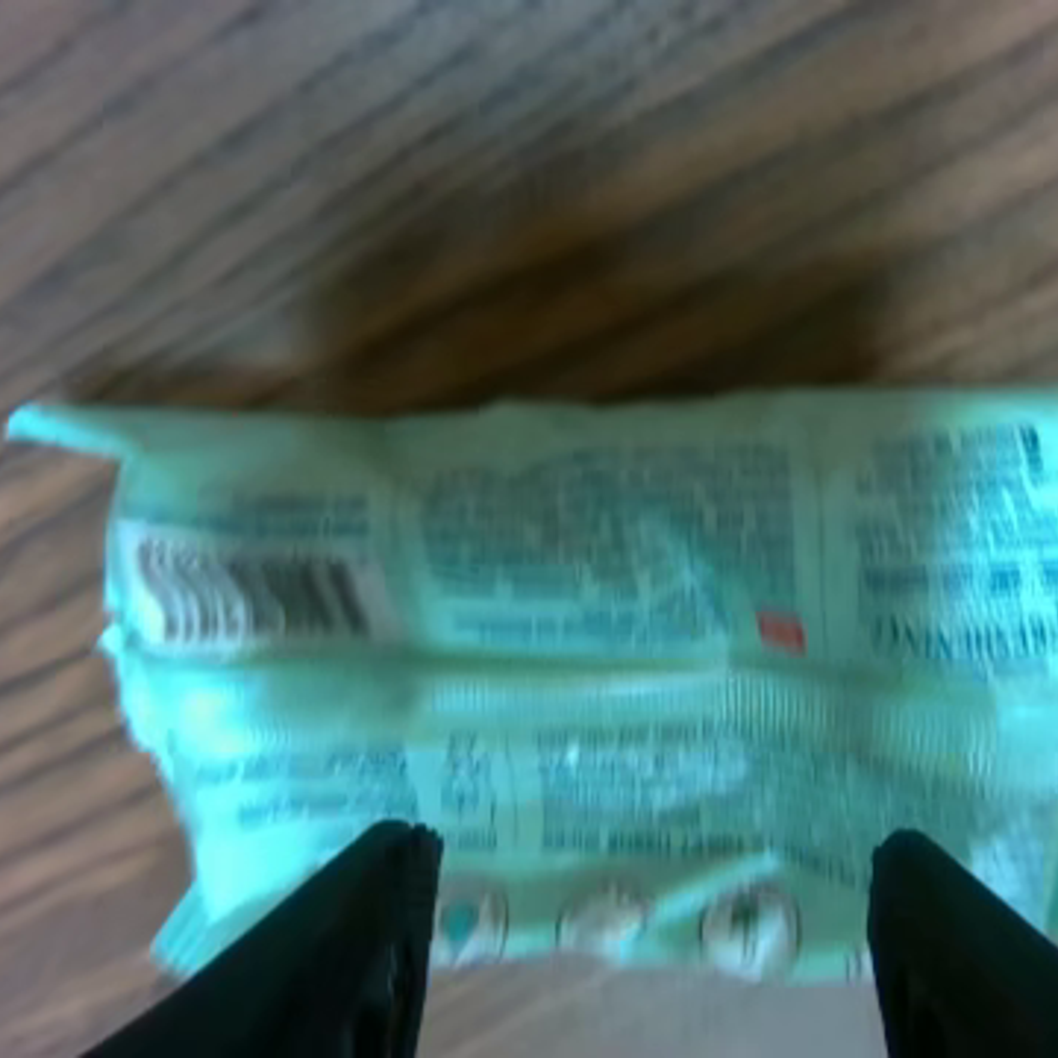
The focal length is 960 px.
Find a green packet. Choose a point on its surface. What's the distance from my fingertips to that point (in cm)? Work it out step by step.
Where the fingertips would meet: at (656, 875), depth: about 9.5 cm
Green packet: at (656, 642), depth: about 11.3 cm
Ahead = object depth - fingertip depth = 11.3 - 9.5 = 1.8 cm
Right of the fingertips: about 0.0 cm
Down from the fingertips: about -2.1 cm
Distance = sqrt(ahead^2 + right^2 + down^2) = sqrt(1.8^2 + 0.0^2 + (-2.1)^2) = 2.8 cm
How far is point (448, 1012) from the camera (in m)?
0.151
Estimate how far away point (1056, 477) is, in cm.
10.6
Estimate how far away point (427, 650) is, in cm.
11.1
